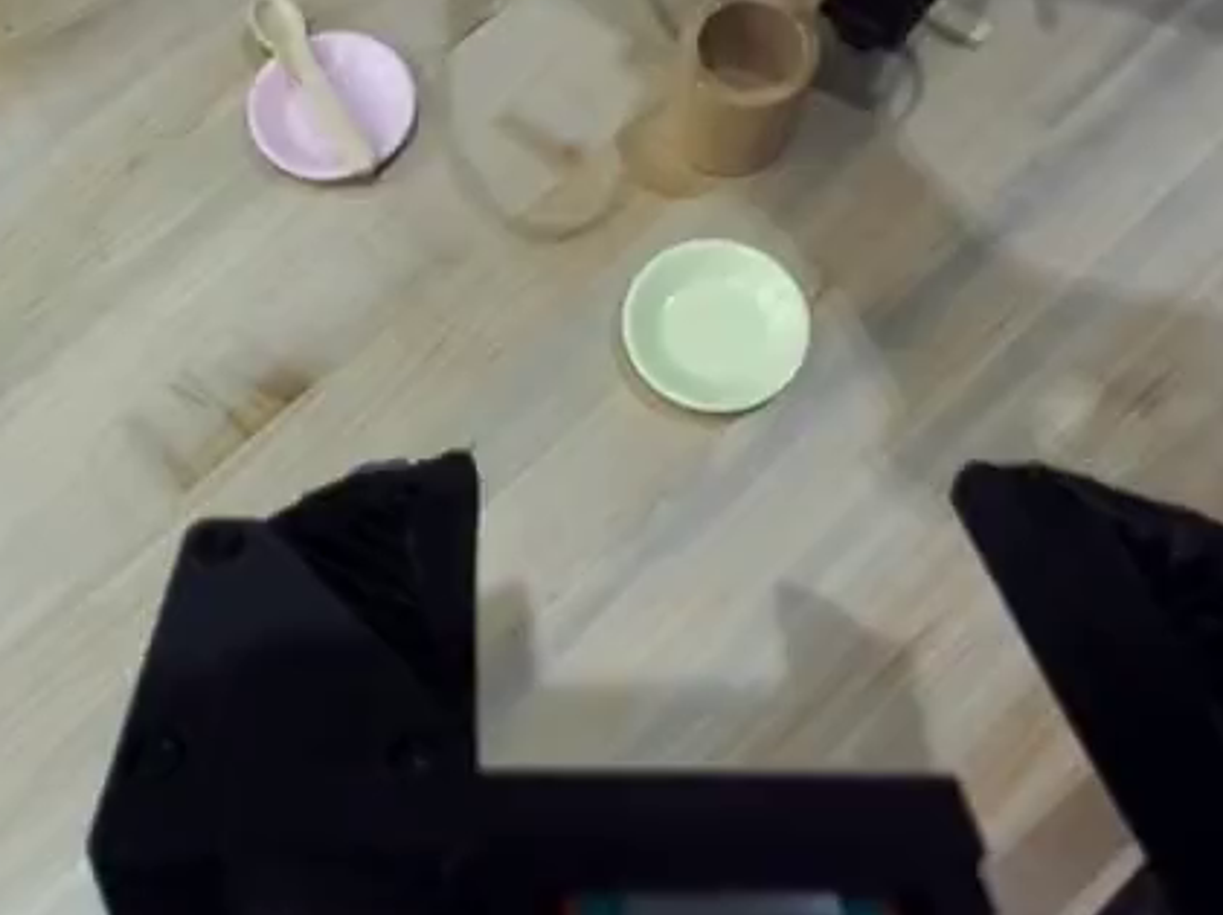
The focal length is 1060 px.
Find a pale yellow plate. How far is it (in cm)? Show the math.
Position in the image: (718, 329)
Edges: (620, 326), (809, 326)
Span in pixels = 809 − 620 = 189 px
Physical span ≈ 8.0 cm
Depth = focal length × physical span / span in pixels = 1060 × 8.0 / 189 = 44.9 cm
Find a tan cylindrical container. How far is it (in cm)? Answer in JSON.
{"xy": [745, 79], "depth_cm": 47.8}
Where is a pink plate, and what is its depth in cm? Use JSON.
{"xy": [370, 117], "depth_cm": 49.9}
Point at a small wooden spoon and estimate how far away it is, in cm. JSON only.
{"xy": [306, 76], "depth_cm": 50.3}
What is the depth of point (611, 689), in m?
0.42
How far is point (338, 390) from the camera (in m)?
0.47
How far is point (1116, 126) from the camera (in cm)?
48.3
